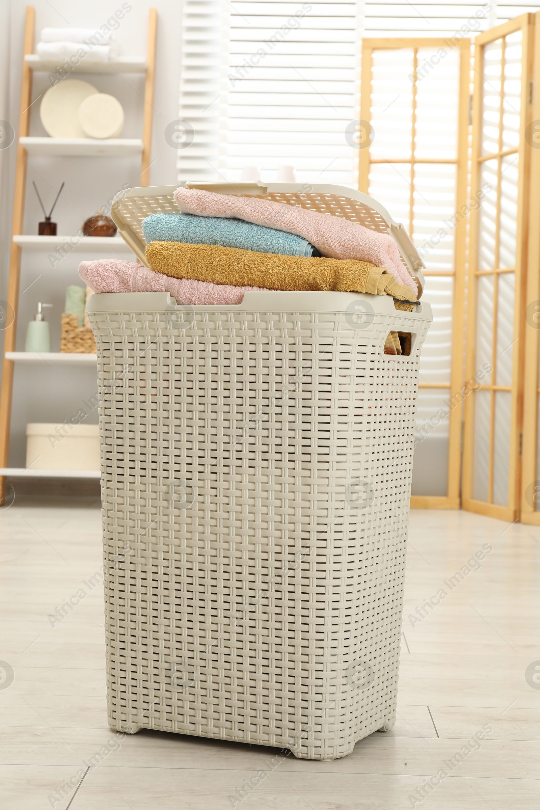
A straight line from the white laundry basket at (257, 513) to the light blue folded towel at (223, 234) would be 0.39 metres long.
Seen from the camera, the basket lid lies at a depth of 1.55 metres.
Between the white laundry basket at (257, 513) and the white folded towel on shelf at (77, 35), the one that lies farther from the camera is the white folded towel on shelf.
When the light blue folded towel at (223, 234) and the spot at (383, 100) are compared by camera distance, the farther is the spot at (383, 100).
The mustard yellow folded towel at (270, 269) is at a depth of 1.50 metres.
